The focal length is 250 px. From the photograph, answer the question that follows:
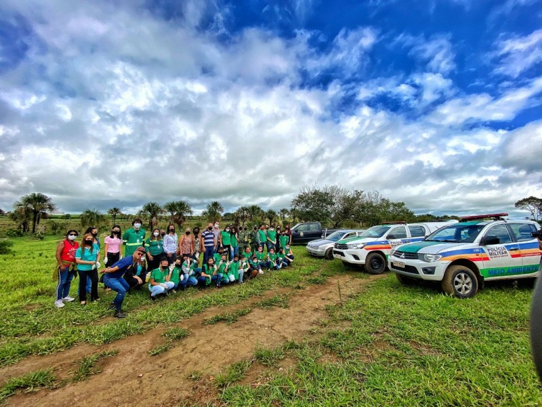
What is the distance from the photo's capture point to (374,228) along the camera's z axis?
368 inches

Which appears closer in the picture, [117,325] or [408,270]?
[117,325]

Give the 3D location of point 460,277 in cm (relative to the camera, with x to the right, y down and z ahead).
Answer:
(396, 154, 531)

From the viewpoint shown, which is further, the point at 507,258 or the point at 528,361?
the point at 507,258

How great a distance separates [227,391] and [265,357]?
702mm

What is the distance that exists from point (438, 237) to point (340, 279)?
9.31 feet

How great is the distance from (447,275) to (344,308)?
2.32 meters

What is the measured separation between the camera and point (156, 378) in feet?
9.51

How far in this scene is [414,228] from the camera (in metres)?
8.59

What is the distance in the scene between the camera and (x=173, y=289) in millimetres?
6496

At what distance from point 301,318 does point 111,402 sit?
2.95 meters

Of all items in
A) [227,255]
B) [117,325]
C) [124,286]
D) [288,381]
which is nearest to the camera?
[288,381]

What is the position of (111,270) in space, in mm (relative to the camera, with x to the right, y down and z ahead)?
(-3230, 1351, 5141)

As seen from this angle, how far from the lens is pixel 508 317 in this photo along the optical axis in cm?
410

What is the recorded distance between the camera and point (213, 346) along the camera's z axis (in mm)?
3590

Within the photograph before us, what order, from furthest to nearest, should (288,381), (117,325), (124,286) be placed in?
1. (124,286)
2. (117,325)
3. (288,381)

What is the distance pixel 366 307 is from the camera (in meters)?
4.85

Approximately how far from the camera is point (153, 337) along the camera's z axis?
393 centimetres

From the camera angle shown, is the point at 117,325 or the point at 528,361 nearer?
the point at 528,361

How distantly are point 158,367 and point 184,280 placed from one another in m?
3.61

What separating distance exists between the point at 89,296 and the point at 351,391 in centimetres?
642

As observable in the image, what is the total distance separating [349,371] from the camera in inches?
112

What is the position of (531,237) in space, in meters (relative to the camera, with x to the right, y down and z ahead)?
(5.82, 0.75, 5.67)
